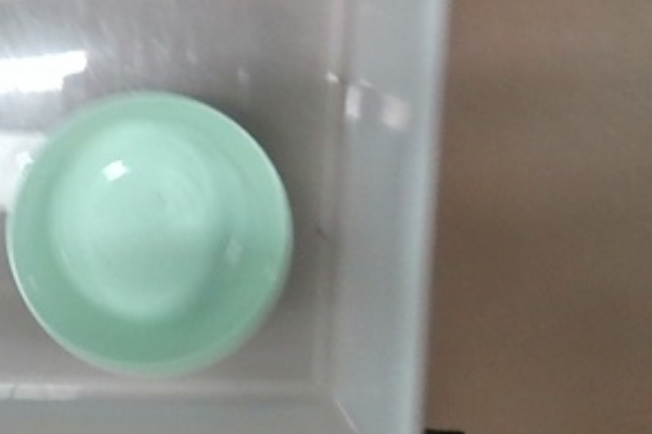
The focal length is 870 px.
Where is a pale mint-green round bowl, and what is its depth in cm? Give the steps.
Position in the image: (152, 219)
Endpoints: (51, 336), (251, 136)
Size in pixels = sqrt((251 - 51)^2 + (336 - 136)^2) = 283 px
Actual size ≈ 12.2 cm
Distance = focal length * actual size / size in pixels = 870 * 12.2 / 283 = 37.5 cm
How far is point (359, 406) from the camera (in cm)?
38.6
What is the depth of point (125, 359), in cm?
39.1
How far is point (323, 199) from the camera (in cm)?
42.0
